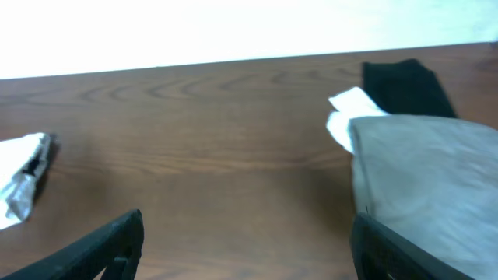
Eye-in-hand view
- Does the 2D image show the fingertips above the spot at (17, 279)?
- yes
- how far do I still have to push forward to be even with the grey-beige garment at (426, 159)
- 28.4 centimeters
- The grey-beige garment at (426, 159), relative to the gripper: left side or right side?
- right
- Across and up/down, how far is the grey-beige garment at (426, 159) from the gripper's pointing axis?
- right: 28.7 centimeters / down: 12.7 centimeters
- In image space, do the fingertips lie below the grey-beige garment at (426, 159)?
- yes
